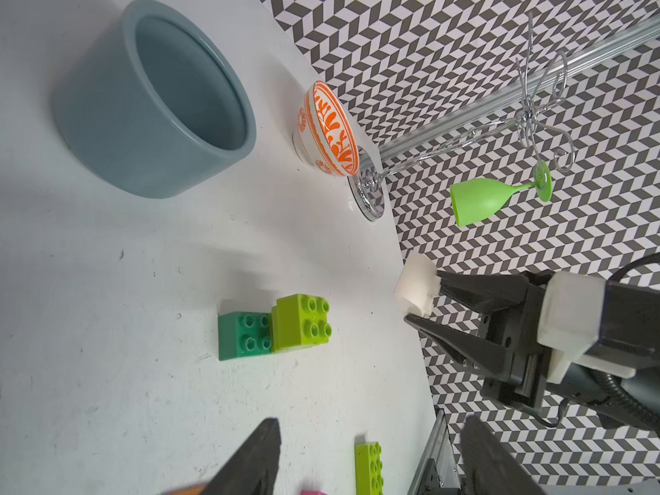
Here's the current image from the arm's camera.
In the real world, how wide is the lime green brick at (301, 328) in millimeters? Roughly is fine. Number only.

44

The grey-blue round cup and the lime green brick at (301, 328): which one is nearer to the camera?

grey-blue round cup

